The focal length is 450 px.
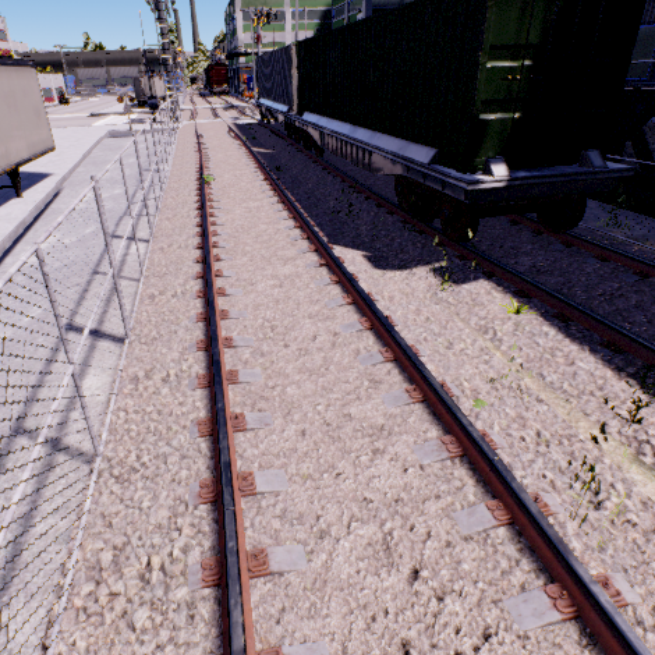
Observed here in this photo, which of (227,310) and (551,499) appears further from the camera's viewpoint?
(227,310)

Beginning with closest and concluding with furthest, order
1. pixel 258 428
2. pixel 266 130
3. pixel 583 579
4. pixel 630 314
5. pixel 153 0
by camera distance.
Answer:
pixel 583 579
pixel 258 428
pixel 630 314
pixel 266 130
pixel 153 0

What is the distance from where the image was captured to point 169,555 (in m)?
3.17

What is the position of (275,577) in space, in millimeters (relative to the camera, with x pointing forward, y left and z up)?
(3079, 363, -1632)

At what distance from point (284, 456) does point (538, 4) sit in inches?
272

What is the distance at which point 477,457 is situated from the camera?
393 cm

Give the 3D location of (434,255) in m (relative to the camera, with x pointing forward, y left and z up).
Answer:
(8.04, -1.85, 1.31)

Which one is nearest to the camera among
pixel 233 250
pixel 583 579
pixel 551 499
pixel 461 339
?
pixel 583 579

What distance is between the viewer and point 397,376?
16.3ft

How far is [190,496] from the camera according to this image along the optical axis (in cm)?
355

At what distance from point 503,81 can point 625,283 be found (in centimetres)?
348

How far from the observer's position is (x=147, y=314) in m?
6.27

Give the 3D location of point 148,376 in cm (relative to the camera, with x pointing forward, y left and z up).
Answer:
(497, 205, -55)

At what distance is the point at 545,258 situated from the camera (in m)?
7.89

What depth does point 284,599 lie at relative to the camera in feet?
9.73

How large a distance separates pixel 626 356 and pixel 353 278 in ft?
11.0

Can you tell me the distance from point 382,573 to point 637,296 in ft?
18.6

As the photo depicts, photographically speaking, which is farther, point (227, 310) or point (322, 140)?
point (322, 140)

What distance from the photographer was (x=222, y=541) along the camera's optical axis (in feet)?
10.5

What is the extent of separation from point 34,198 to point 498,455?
13.7 metres

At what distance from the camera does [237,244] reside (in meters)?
8.56

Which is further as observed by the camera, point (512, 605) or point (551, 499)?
point (551, 499)

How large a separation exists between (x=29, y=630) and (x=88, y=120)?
47387 mm
